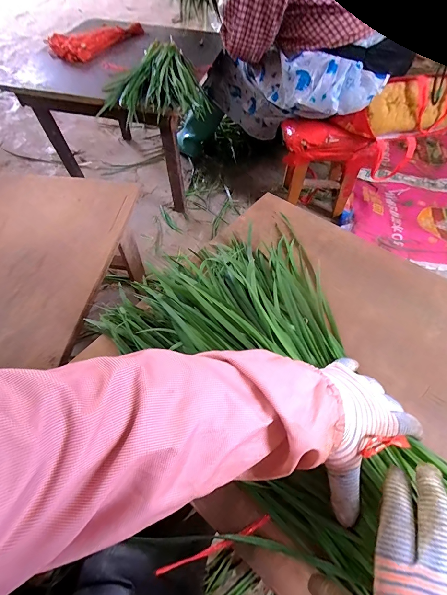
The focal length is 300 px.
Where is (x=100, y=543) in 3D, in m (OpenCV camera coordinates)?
(-0.079, 0.158, 0.192)

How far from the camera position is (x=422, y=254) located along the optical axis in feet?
3.41

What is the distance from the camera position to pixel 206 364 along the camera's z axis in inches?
9.18

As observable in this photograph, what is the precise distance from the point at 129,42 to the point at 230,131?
0.53 m

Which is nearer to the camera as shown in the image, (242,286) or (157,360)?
(157,360)

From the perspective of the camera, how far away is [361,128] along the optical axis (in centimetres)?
85.2

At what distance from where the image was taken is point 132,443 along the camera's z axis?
0.566ft

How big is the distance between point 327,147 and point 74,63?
93.4cm

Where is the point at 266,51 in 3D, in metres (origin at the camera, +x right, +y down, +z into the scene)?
(0.125, -0.716, 0.865)

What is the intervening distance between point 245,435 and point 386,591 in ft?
0.44

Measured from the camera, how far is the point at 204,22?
1.29 m

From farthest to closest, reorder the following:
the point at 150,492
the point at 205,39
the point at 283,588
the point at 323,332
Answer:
the point at 205,39
the point at 323,332
the point at 283,588
the point at 150,492

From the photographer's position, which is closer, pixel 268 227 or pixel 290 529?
pixel 290 529

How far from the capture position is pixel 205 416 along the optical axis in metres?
0.20

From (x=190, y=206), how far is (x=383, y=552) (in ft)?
3.83

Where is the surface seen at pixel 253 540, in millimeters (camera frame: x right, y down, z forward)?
(31, 244, 299)

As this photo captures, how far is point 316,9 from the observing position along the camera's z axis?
735 millimetres

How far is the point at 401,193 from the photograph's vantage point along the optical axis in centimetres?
126.0

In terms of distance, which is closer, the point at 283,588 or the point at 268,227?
the point at 283,588

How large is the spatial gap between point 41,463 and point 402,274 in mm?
515

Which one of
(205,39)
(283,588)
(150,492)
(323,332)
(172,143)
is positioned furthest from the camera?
(205,39)

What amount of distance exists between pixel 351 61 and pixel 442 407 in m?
0.87

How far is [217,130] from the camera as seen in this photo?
55.64 inches
